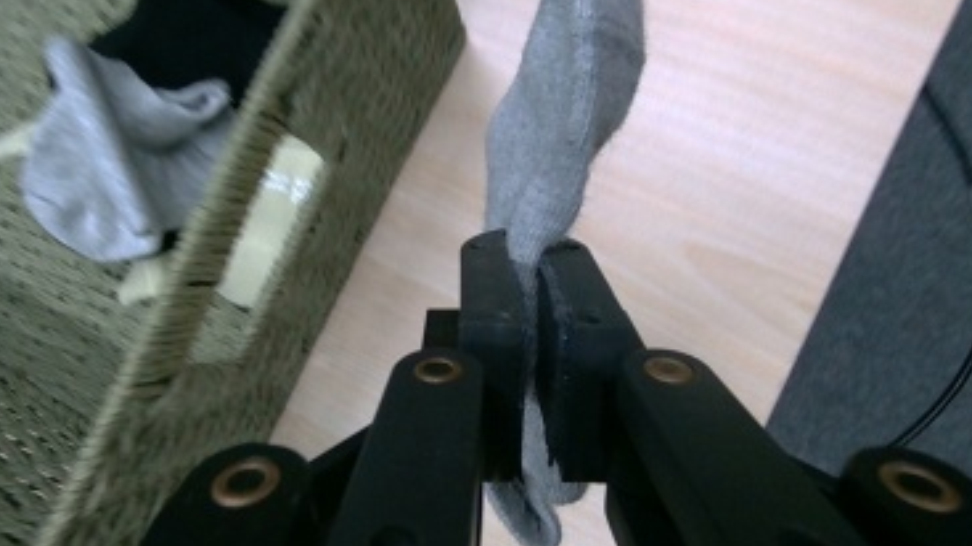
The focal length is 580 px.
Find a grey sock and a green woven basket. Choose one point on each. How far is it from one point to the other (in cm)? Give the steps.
Grey sock: pixel (128, 139), depth ~ 22.1 cm
Green woven basket: pixel (78, 393), depth ~ 28.5 cm
Offset across the image ~ 13.2 cm
Depth offset = 28.5 - 22.1 = 6.4 cm
Distance = sqrt(offset across the image**2 + depth offset**2) = sqrt(13.2**2 + 6.4**2) = 14.7 cm
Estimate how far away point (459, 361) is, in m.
0.076
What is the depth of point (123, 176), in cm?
21.1
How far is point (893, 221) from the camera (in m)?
0.869
